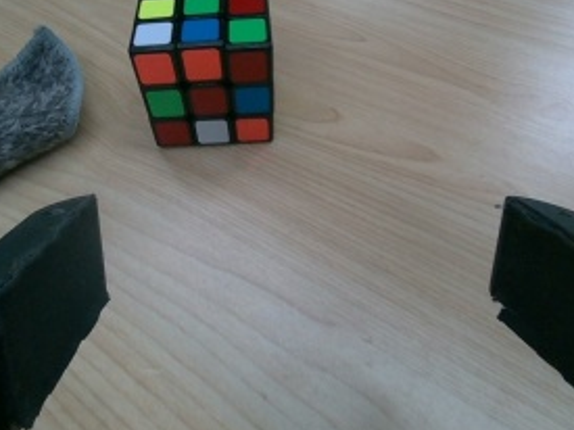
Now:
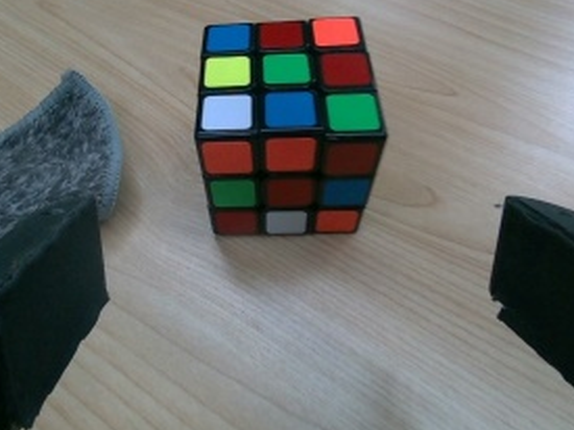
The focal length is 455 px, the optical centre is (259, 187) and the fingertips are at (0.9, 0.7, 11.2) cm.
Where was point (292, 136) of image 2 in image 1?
[201, 48]
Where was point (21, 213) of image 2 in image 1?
[1, 127]
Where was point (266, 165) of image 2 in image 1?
[185, 75]
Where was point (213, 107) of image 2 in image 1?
[144, 31]
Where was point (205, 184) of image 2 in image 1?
[143, 96]
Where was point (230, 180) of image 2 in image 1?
[161, 90]
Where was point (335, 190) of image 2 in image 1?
[243, 98]
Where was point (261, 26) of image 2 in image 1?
out of view
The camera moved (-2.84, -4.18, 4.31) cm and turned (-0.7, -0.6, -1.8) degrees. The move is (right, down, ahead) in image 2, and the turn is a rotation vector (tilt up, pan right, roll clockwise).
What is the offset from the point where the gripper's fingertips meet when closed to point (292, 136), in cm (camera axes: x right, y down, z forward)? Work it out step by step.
Match in image 1: (201, 48)
Lens distortion: small
With the camera's turn undone = (201, 48) rotated by (0.7, 0.6, 1.8) degrees = (210, 40)
Parallax in y = 40 - 136 = -96 px
Pixels from centre = 40 - 187 = -147 px
Depth = (focal length * move down - pixels from centre * move ahead) / parallax = (455 * (-4.18) - (-147) * 4.31) / (-96) = (-1901.9 - (-633.57)) / (-96) = -1268.33 / (-96) = 13.2 cm
Right of the camera = (x - centre x) * depth / focal length = (292 - 259) * 13.2 / 455 = 1.0 cm
Down from the camera = (y - centre y) * depth / focal length = (136 - 187) * 13.2 / 455 = -1.5 cm
From the fingertips = (right, down, depth) - fingertips = (1.0, -1.5, 13.2) - (0.9, 0.7, 11.2) = (0.1, -2.2, 2.0) cm
Would closing now pinch that exact spot? no
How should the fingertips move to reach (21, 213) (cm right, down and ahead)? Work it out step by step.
Match in image 1: (1, 127)
Lens distortion: small
With the camera's turn undone = (1, 127) rotated by (0.7, 0.6, 1.8) degrees = (9, 114)
Parallax in y = 114 - 213 = -99 px
Pixels from centre = 114 - 187 = -73 px
Depth = (focal length * move down - pixels from centre * move ahead) / parallax = (455 * (-4.18) - (-73) * 4.31) / (-99) = (-1901.9 - (-314.63)) / (-99) = -1587.27 / (-99) = 16.0 cm
Right of the camera = (x - centre x) * depth / focal length = (21 - 259) * 16.0 / 455 = -8.4 cm
Down from the camera = (y - centre y) * depth / focal length = (213 - 187) * 16.0 / 455 = 0.9 cm
From the fingertips = (right, down, depth) - fingertips = (-8.4, 0.9, 16.0) - (0.9, 0.7, 11.2) = (-9.3, 0.2, 4.8) cm
Would closing now pinch that exact spot? no
